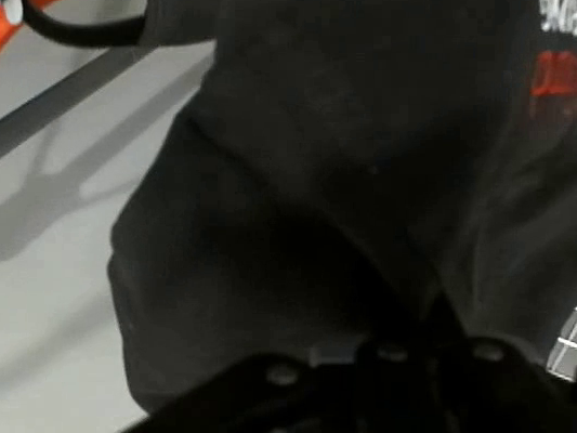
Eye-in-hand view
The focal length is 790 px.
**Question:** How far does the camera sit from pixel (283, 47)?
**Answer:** 159 millimeters

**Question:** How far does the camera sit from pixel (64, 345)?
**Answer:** 716 millimeters

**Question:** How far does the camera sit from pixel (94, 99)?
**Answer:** 1070 millimeters

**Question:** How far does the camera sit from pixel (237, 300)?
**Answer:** 157 millimeters

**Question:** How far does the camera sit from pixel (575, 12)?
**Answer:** 161 millimeters

